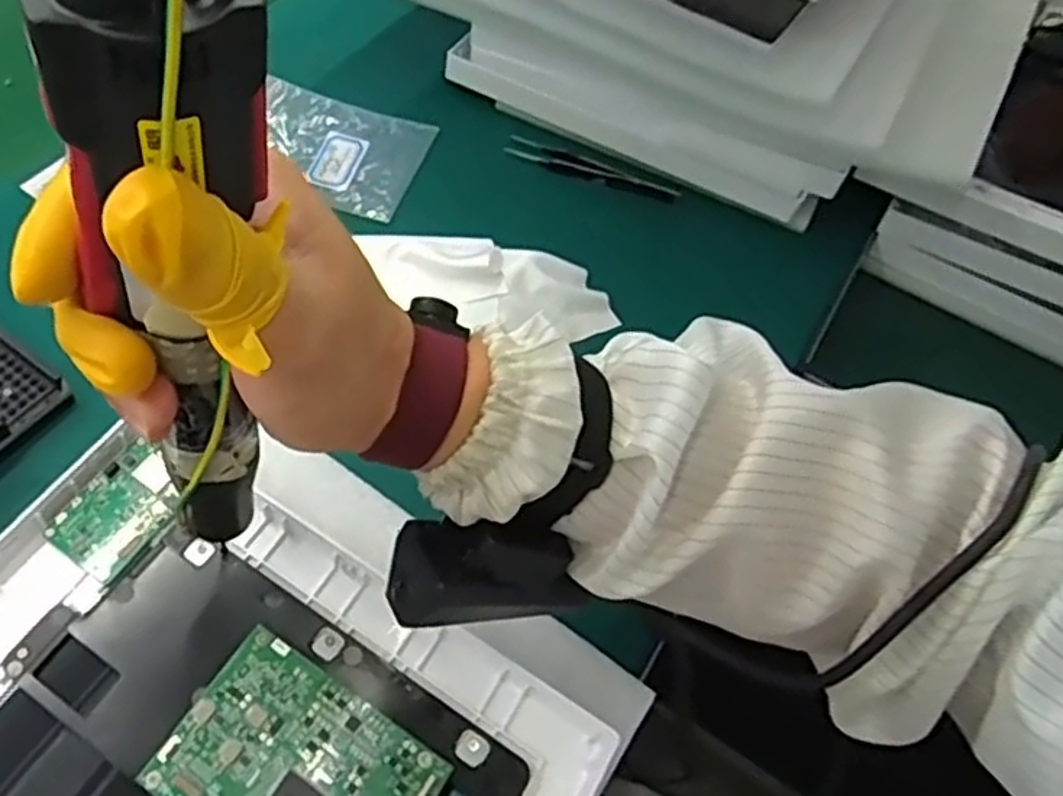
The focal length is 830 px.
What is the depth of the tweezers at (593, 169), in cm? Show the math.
Opposite edges: (507, 145), (678, 198)
True span across the view ≈ 11.9 cm
Span in pixels = √((678 − 507)² + (198 − 145)²) = 179 px
Distance from the camera = focal length × true span / span in pixels = 830 × 11.9 / 179 = 55.2 cm
